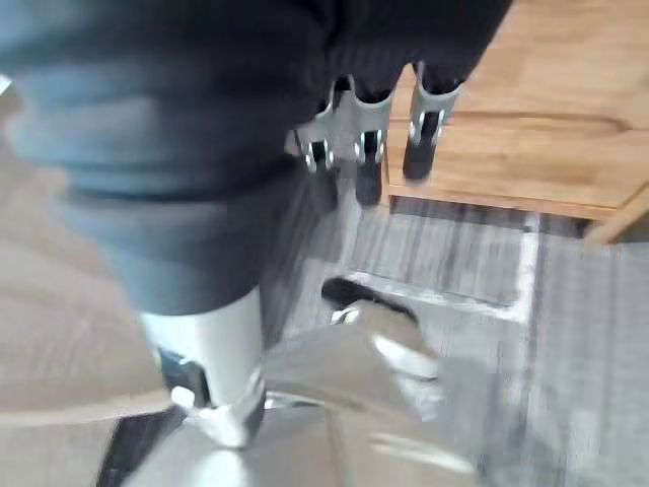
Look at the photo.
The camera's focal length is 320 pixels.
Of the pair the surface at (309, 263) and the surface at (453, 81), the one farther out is the surface at (309, 263).
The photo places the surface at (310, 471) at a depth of 13.6 centimetres.
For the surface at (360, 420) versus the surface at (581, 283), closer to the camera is the surface at (360, 420).
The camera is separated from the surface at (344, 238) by 76.0 centimetres.
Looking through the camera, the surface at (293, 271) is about 76.2 centimetres away.
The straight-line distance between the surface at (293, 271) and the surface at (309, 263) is 4.3 centimetres.
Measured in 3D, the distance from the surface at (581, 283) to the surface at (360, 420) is 65.6 centimetres.
